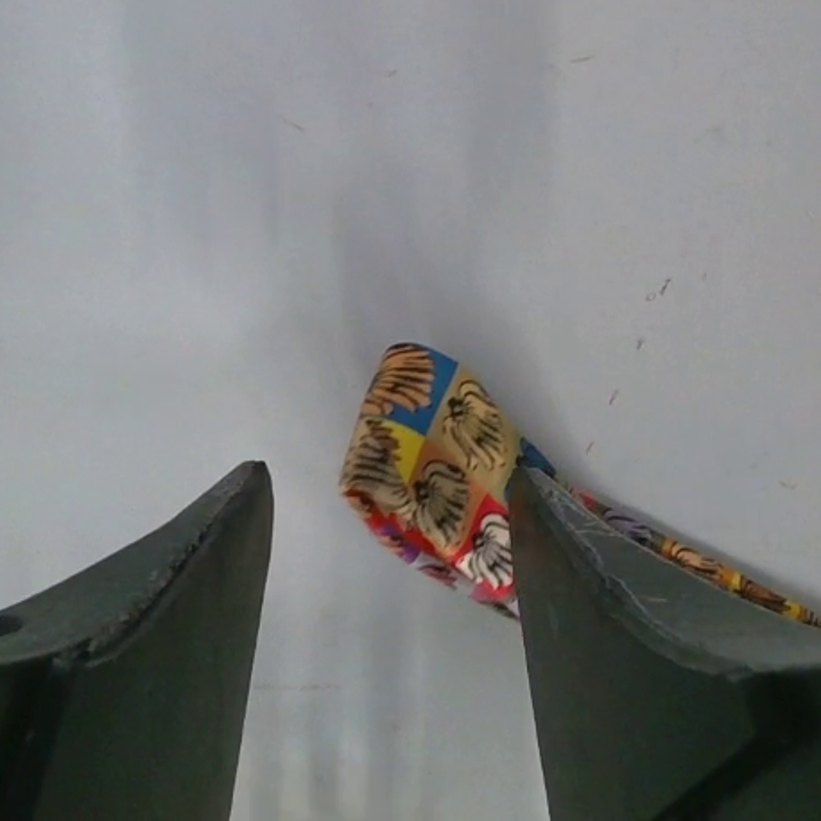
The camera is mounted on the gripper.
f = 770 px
the fabric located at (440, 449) left-right offset from the fingertips (metres; use signs: + is right) = +0.01
forward reach from the fingertips to the fabric (metres) = 0.01
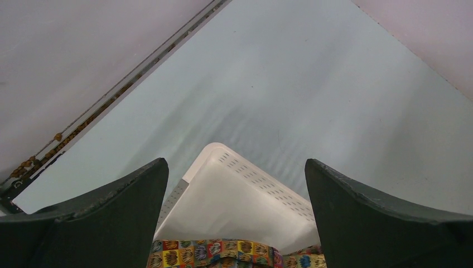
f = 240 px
the fabric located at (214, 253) left-right offset from the fingertips (metres; count right as positive) = -0.03
